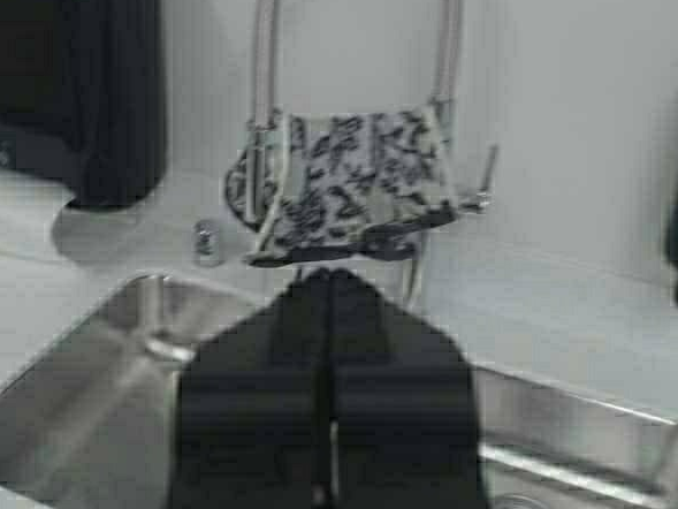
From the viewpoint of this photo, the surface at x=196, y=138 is 945 millimetres away.
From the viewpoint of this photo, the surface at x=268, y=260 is 729 millimetres away.
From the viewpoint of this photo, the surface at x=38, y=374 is 782 millimetres away.
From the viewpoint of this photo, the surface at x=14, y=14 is 756 millimetres away.
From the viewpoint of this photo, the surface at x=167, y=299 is 931 millimetres away.
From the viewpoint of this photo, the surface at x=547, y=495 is 829 millimetres away.
